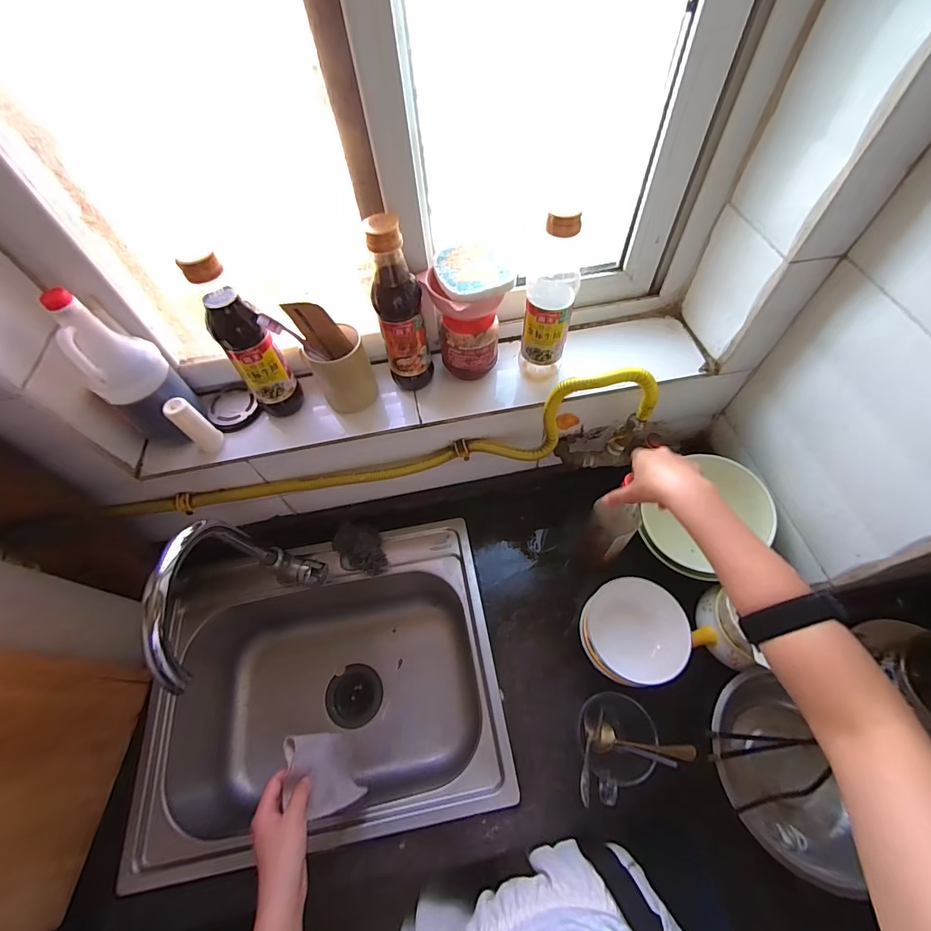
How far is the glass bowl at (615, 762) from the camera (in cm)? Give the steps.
Opposite edges: (619, 692), (619, 787)
Physical size parallel to the image plane ≈ 13.4 cm
Size in the image = 787 - 692 = 95 px
Focal length ≈ 430 px
Depth = focal length * physical size / size in the image = 430 * 13.4 / 95 = 60.7 cm
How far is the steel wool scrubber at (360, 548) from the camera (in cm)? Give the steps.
Opposite edges: (333, 548), (383, 548)
Physical size parallel to the image plane ≈ 9.2 cm
Size in the image = 383 - 333 = 50 px
Depth = focal length * physical size / size in the image = 430 * 9.2 / 50 = 79.1 cm
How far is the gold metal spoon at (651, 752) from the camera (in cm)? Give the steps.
Opposite edges: (588, 735), (697, 756)
Physical size parallel to the image plane ≈ 14.6 cm
Size in the image = sqrt((697 - 588)^2 + (756 - 735)^2) = 111 px
Depth = focal length * physical size / size in the image = 430 * 14.6 / 111 = 56.6 cm
